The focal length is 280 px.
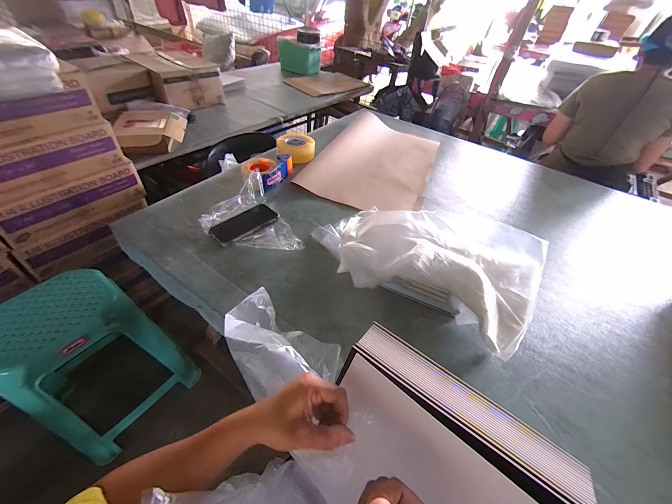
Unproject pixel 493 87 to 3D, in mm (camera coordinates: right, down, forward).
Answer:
(977, -1018, 1760)

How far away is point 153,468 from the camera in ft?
1.005

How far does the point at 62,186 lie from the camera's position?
100.3 centimetres

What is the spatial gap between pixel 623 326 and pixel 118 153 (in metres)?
1.588

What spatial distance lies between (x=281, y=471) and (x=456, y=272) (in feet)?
1.484

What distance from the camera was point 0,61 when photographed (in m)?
0.857

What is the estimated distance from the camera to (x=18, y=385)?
813 millimetres

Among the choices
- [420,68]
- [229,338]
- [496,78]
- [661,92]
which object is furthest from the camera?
[420,68]

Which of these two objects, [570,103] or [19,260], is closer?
[19,260]

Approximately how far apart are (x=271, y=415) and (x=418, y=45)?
2.548 m

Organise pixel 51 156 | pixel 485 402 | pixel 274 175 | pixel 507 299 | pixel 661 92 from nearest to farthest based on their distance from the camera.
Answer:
pixel 485 402, pixel 507 299, pixel 274 175, pixel 51 156, pixel 661 92

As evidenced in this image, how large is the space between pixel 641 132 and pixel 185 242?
1761 mm

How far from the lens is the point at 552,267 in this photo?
73.0cm

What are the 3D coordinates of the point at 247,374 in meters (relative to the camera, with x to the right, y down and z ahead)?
(-0.119, 0.165, 0.382)

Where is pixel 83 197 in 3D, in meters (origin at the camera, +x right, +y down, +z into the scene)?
(-0.942, -0.203, 1.059)

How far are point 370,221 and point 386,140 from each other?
0.650 meters

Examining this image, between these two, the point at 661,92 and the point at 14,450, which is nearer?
the point at 661,92

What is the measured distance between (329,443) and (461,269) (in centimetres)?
37.1

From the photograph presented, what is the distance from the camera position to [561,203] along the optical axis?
102.9 centimetres

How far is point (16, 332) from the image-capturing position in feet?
2.812

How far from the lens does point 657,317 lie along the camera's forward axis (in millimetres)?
646

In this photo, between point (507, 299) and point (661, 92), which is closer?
point (507, 299)

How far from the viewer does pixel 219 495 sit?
0.300 m
